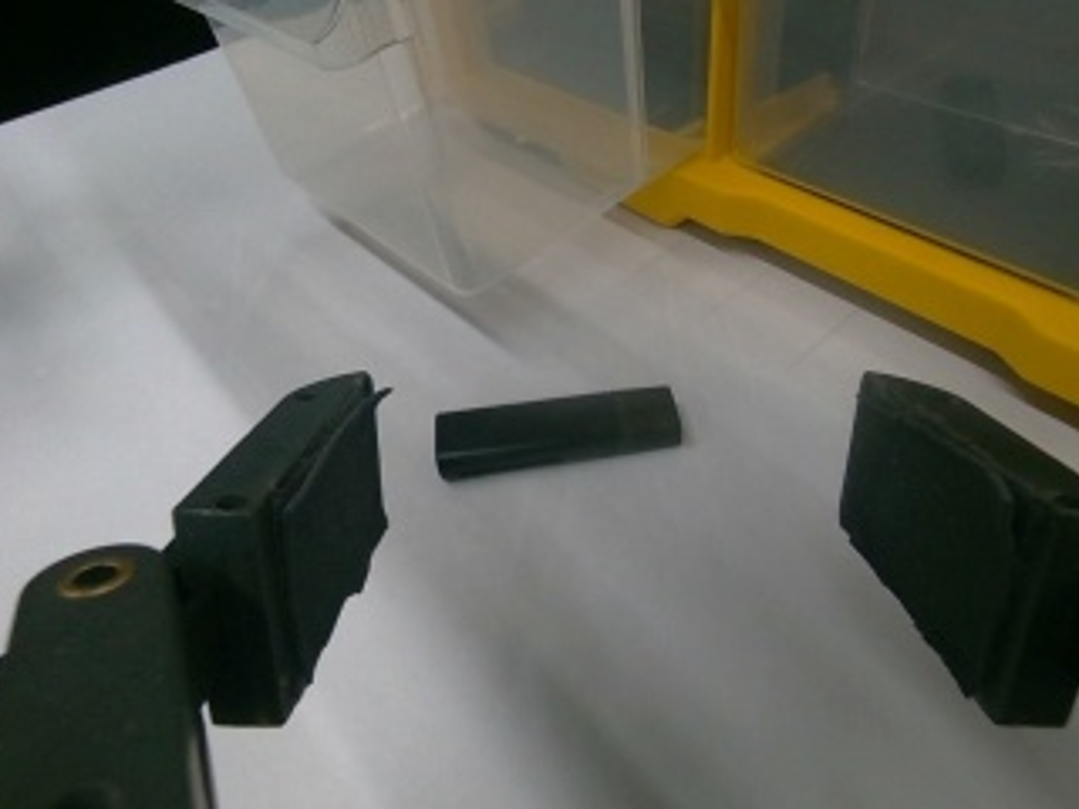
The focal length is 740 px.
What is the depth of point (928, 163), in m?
0.178
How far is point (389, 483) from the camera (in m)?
0.185
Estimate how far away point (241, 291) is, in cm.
25.0
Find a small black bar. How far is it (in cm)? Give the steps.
Position in the image: (598, 426)
Edge pixels: (438, 448), (674, 412)
Size in the image = sqrt((674 - 438)^2 + (448 - 412)^2) = 239 px
Real size: about 5.9 cm
Depth = focal length * real size / size in the image = 740 * 5.9 / 239 = 18.3 cm
